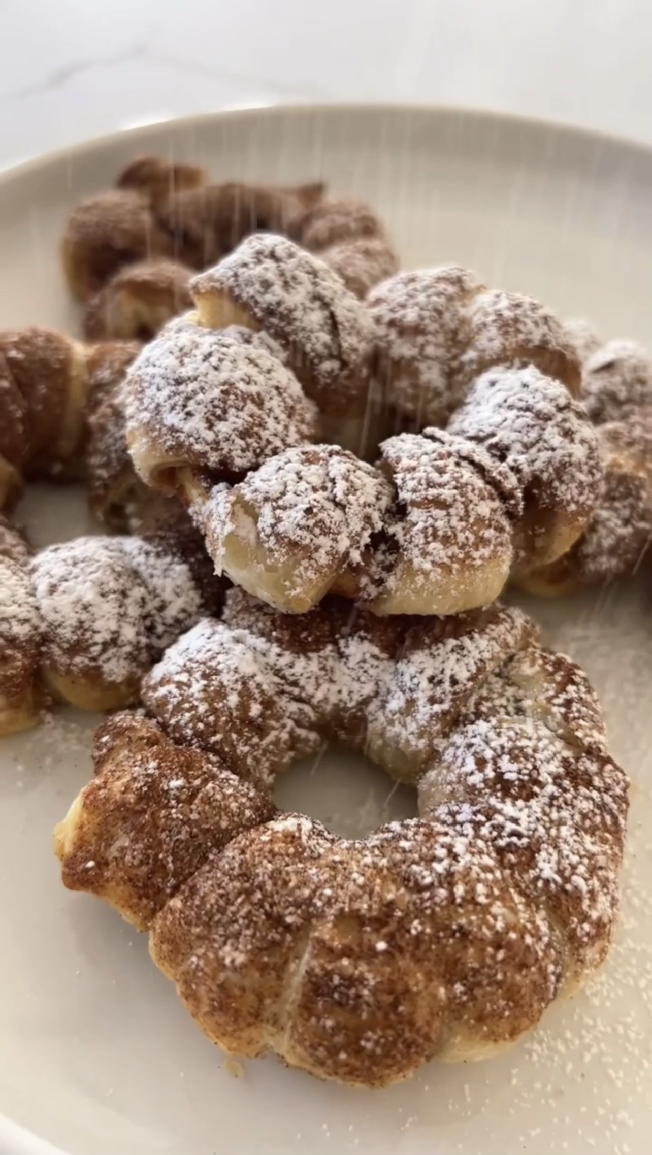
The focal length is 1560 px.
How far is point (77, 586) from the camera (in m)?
0.276
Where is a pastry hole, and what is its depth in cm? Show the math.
Position in the image: (345, 794)
Opposite edges: (275, 781), (416, 806)
Size in pixels = √((416 - 275)² + (806 - 781)²) = 143 px
Actual size ≈ 2.5 cm
Depth = focal length · actual size / size in pixels = 1560 · 2.5 / 143 = 27.3 cm
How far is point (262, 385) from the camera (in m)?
0.268
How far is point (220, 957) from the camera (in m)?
0.228
